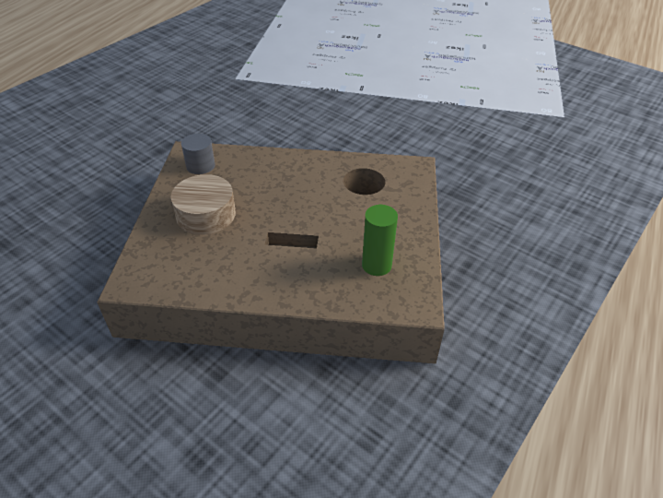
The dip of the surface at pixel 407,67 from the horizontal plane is 0 deg.
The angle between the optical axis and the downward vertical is 45 deg.
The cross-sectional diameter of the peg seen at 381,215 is 12mm.
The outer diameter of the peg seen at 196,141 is 14mm.
